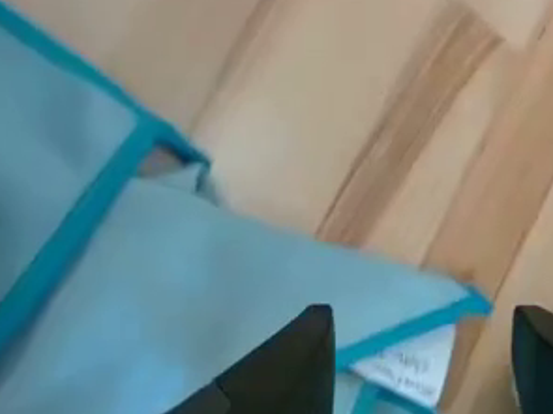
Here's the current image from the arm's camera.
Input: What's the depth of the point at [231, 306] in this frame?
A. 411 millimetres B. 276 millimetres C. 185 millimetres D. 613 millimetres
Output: C
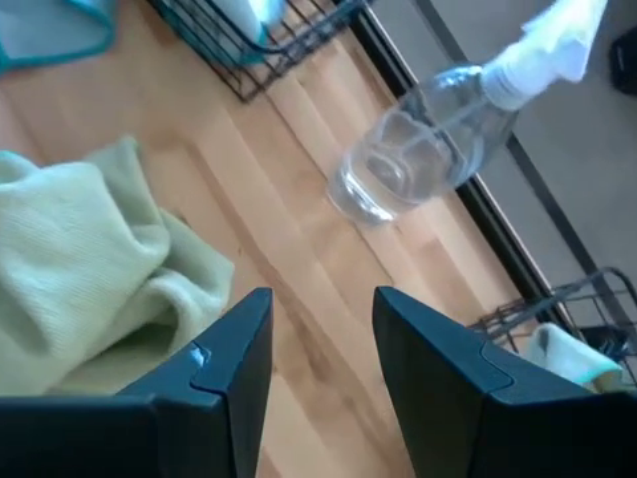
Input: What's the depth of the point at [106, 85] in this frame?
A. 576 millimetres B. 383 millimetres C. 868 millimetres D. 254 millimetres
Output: B
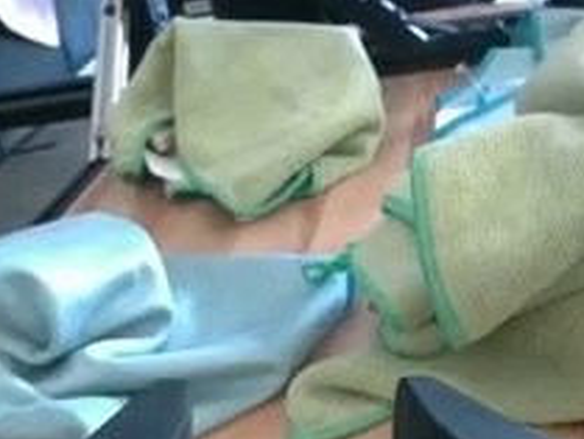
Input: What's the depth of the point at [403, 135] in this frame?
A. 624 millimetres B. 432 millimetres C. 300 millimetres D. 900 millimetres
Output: A
